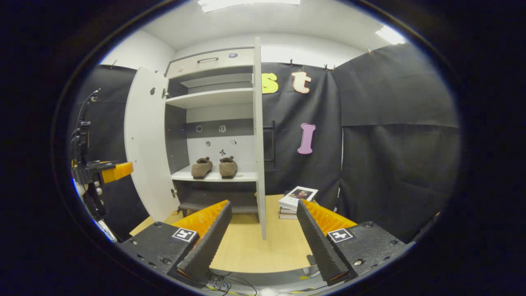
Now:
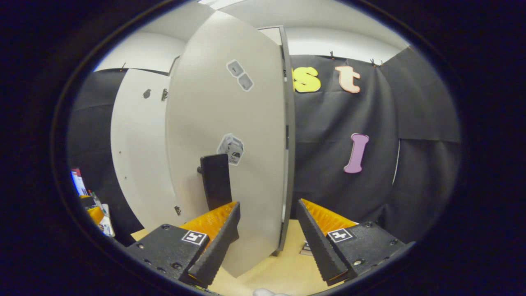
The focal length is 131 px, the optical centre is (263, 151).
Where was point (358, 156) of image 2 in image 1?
[308, 141]
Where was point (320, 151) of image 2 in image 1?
[277, 138]
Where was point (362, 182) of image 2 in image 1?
[315, 161]
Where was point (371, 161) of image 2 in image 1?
[319, 144]
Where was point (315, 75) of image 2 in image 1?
[275, 80]
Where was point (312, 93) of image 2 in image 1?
[271, 94]
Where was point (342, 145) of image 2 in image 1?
[294, 133]
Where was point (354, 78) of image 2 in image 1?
[306, 81]
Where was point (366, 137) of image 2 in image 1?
[313, 126]
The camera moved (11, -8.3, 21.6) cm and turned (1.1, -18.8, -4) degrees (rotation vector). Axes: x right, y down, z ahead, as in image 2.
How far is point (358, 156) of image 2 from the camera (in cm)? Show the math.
In image 1: (308, 141)
Lens distortion: too large to triangulate
Depth ≈ 70.4 cm
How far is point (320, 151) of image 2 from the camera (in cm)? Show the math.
In image 1: (277, 138)
Lens distortion: small
With the camera's turn undone = (277, 138) rotated by (-1.1, 18.8, 4) degrees = (325, 142)
Parallax in y = 142 − 151 = -9 px, too small to triangulate
Depth ≈ 80.5 cm
